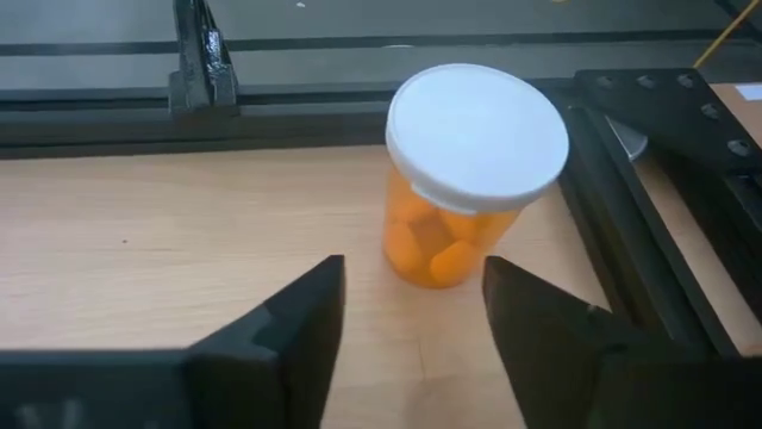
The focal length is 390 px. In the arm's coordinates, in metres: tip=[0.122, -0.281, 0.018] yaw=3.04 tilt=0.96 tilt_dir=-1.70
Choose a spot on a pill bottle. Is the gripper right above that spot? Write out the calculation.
Pill bottle: at (478, 138)
Where the gripper would land: (406, 319)
Offset right in the image ≈ 0.014 m
Offset up in the image ≈ 0.025 m
Image right, in the arm's axes = (cos(yaw), sin(yaw)) = (cos(3.04), sin(3.04)) = (-0.995, 0.101)
Image up, in the arm's axes = (-sin(yaw), cos(yaw)) = (-0.101, -0.995)
Move = offset right × image right + offset up × image up = 0.014 × (-0.995, 0.101) + 0.025 × (-0.101, -0.995) = (-0.016, -0.023) m
Goal = tip + move = (0.122, -0.281) + (-0.016, -0.023) = (0.106, -0.304) m
Distance to move = √((-0.016)² + (-0.023)²) = 0.028 m
Lined up (within 0.02 m)? 0.028 ≥ 0.02, so no
